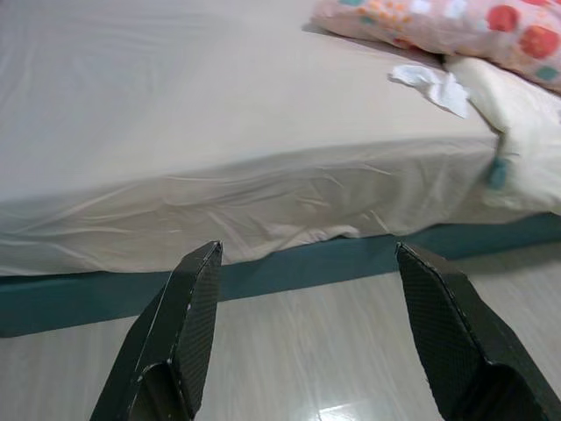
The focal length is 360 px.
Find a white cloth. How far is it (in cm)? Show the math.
Location: (436, 86)
Edge pixels: (399, 65), (467, 102)
Size in the image = sqrt((467 - 399)^2 + (102 - 65)^2) = 77 px
Real size ≈ 15.9 cm
Depth = focal length * real size / size in the image = 360 * 15.9 / 77 = 74.3 cm
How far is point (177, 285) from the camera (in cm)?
8.4
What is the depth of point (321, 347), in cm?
84.3
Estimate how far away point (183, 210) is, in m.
0.616
